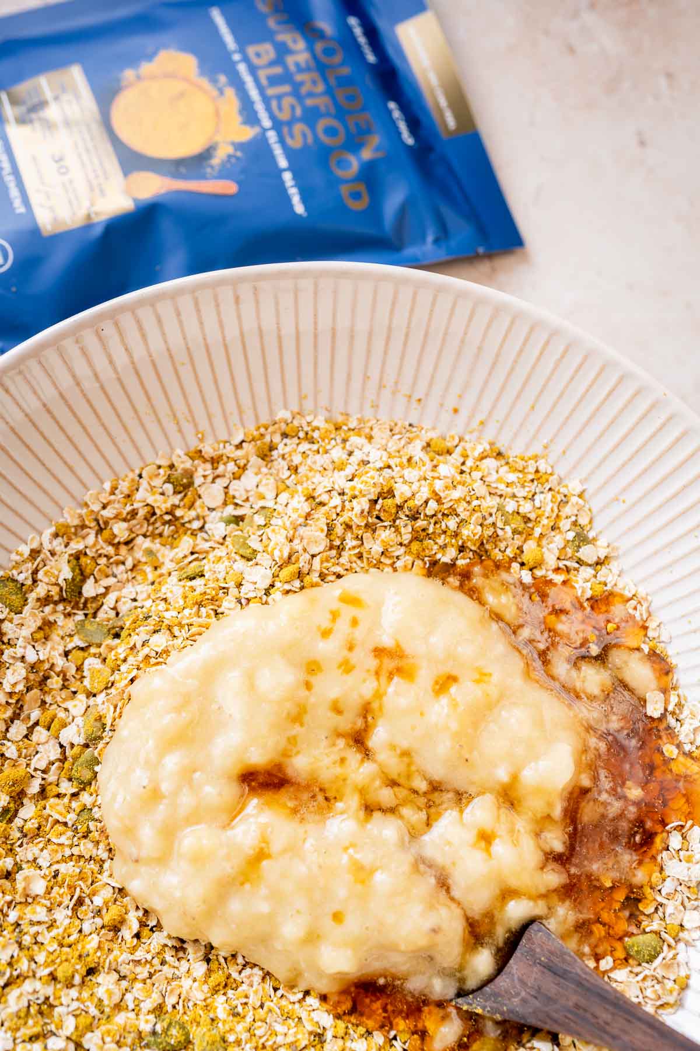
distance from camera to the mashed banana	0.353 m
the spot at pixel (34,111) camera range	0.426 m
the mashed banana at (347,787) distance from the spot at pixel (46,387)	0.141 m
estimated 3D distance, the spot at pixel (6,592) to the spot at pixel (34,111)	0.165 m
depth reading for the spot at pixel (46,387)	0.369 m
